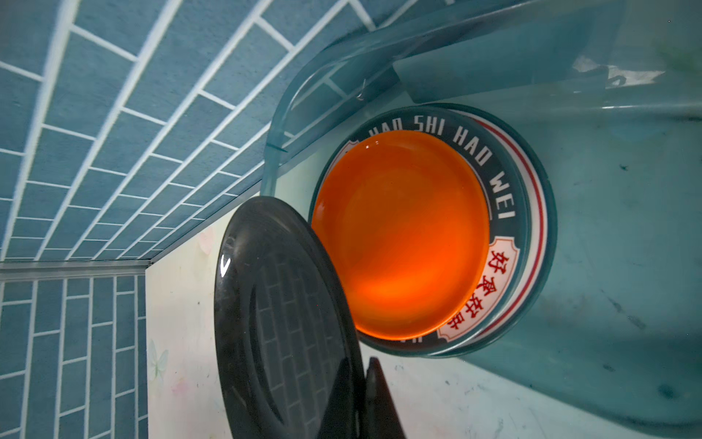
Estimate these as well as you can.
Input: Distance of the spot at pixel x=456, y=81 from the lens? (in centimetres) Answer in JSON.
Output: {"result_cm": 19.0}
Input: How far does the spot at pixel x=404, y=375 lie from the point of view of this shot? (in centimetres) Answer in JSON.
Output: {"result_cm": 23.3}
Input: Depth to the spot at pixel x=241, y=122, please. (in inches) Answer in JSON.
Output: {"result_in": 11.4}
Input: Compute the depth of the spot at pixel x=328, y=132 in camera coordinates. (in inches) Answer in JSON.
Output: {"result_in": 12.3}
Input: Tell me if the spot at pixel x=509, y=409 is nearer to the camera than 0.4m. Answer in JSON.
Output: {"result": true}
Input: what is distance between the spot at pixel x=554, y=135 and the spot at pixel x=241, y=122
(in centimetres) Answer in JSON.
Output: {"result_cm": 30.6}
